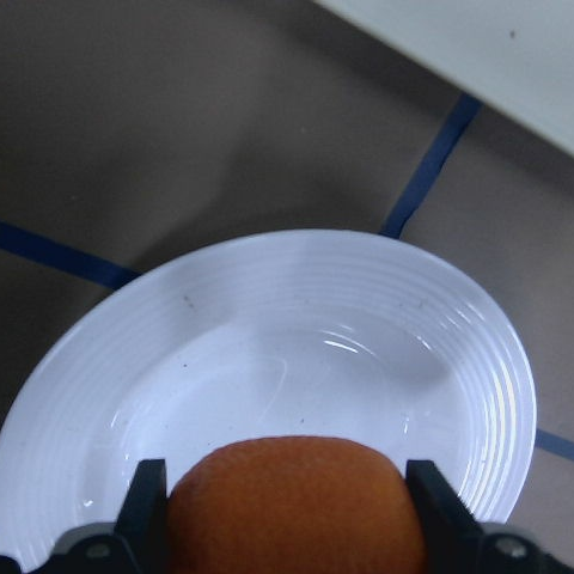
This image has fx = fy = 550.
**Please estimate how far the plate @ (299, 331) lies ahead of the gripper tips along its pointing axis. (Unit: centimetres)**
That'd be 5.5 centimetres.

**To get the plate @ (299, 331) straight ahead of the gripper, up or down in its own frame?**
It's up in the gripper's frame.

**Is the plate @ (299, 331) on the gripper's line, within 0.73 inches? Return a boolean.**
false

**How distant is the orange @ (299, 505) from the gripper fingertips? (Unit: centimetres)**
The orange @ (299, 505) is 1.8 centimetres away.

